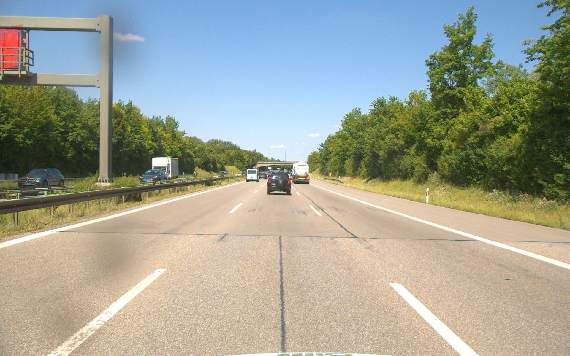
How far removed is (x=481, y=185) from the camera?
33257mm

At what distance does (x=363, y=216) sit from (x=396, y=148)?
41548 mm

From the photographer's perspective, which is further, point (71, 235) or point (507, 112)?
point (507, 112)

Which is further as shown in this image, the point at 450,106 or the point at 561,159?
the point at 450,106

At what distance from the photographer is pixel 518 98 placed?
31355mm

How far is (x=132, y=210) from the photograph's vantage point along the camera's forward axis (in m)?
17.9

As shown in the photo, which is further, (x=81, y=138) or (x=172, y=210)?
(x=81, y=138)

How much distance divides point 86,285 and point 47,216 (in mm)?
8697

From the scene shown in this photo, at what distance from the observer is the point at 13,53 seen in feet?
68.1

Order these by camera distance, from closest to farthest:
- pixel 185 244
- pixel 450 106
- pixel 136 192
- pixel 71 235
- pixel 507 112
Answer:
pixel 185 244 → pixel 71 235 → pixel 136 192 → pixel 507 112 → pixel 450 106

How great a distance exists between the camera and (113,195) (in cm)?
1943

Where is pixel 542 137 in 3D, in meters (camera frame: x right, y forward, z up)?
(13.60, 25.76, 1.93)

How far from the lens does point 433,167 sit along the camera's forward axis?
45.8 metres

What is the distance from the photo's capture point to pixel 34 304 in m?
5.32

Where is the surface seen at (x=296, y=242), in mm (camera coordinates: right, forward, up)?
(155, 10401, -1387)

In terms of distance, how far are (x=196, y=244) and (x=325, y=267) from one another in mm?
3315

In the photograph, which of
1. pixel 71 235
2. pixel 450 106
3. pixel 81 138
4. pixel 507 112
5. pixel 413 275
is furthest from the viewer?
pixel 81 138

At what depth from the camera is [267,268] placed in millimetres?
7509

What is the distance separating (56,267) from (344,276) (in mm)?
4462

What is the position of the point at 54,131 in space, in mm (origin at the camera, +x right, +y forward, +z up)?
(-28537, 58108, 5020)

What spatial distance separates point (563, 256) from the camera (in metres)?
9.35

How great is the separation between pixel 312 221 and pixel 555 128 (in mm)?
16490

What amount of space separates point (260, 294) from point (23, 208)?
8.74 metres
